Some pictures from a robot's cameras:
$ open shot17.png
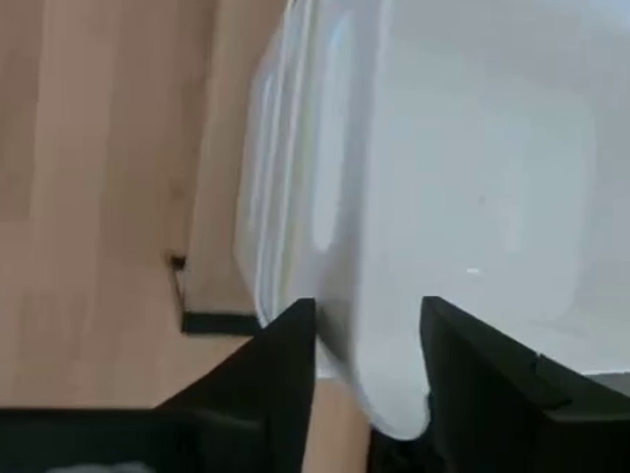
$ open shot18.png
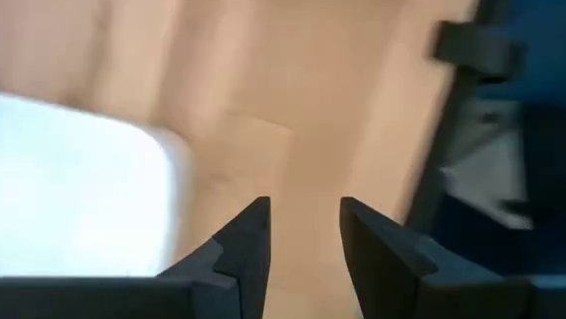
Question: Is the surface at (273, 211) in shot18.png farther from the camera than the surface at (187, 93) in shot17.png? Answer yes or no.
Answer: no

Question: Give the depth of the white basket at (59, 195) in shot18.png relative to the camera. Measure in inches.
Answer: 8.6 in

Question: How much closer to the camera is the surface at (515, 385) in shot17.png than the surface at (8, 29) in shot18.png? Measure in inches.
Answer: 5.4 in

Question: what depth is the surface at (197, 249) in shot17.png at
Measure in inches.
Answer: 8.7 in

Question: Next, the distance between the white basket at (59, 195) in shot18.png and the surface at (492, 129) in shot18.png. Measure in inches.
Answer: 12.8 in

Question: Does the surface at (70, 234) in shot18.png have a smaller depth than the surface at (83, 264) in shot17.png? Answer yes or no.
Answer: yes

